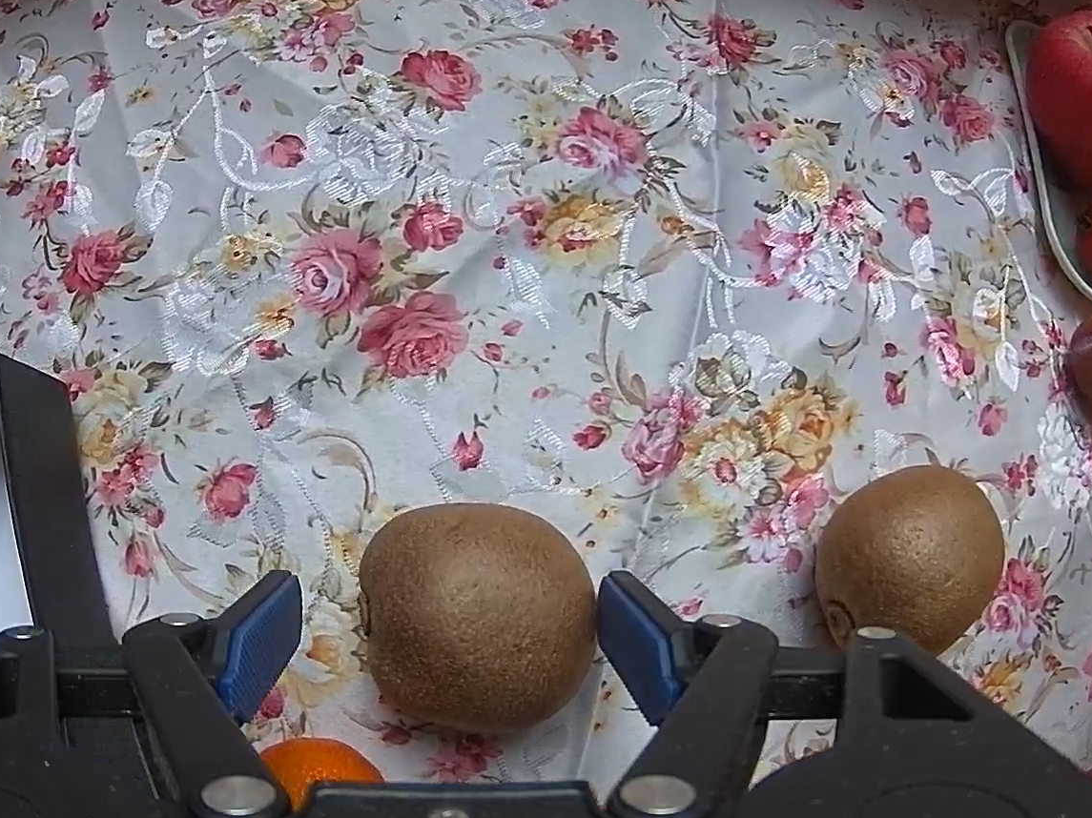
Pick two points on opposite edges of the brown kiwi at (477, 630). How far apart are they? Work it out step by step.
Physical size ≈ 5.1 cm
Opposite edges: (477, 503), (477, 731)
Size in the image = 731 - 503 = 228 px
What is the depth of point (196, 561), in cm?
18.4
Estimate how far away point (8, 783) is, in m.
0.056
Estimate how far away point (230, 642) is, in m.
0.106
